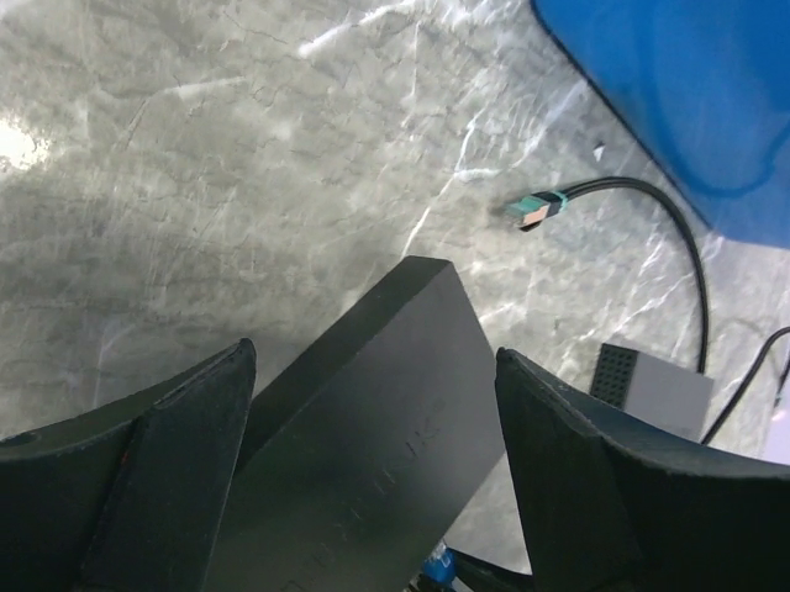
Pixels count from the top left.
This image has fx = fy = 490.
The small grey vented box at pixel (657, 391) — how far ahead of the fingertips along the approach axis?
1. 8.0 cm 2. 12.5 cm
1.
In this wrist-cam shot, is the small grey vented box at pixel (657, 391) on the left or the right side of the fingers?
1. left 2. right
2.
